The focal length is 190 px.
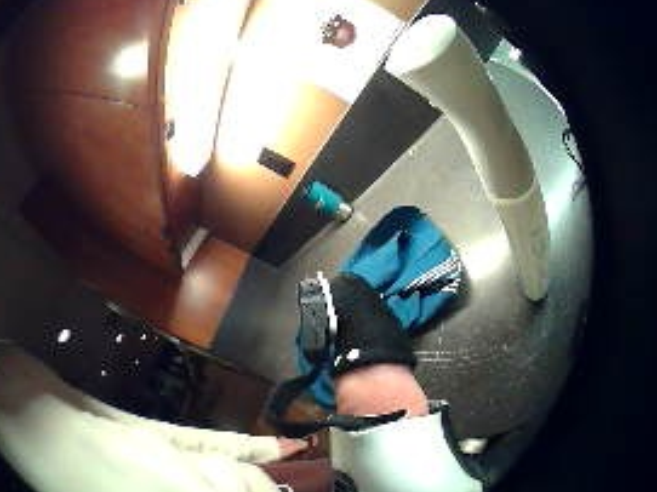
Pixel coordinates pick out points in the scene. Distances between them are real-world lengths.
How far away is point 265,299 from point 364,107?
3.301 ft

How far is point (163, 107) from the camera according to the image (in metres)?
0.187

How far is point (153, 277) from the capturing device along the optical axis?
2.235 ft

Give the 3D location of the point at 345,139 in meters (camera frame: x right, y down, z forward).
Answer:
(0.064, -0.312, 0.523)

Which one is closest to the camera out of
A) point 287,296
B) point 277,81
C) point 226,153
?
point 277,81

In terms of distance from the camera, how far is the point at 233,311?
88.8 centimetres

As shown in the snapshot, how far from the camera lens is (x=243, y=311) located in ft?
3.017

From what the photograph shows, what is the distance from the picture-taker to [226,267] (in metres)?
0.946

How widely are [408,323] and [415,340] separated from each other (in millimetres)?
32

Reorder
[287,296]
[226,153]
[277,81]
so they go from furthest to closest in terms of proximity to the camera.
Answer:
1. [287,296]
2. [226,153]
3. [277,81]

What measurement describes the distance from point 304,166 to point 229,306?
31.53 inches

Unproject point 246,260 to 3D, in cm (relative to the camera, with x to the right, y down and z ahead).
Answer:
(-47.9, 8.8, 103.3)

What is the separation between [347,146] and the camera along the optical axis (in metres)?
0.540

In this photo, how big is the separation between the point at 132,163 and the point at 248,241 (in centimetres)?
75.0

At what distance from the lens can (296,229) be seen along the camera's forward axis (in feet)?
2.751

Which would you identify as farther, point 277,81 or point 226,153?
point 226,153

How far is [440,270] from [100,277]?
4.400 feet

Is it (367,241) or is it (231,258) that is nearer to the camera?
(367,241)

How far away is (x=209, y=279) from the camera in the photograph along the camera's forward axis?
864 mm

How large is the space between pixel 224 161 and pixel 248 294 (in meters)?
0.717

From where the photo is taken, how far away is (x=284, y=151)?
57.6 centimetres

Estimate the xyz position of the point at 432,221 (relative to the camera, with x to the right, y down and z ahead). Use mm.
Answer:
(207, -46, 361)
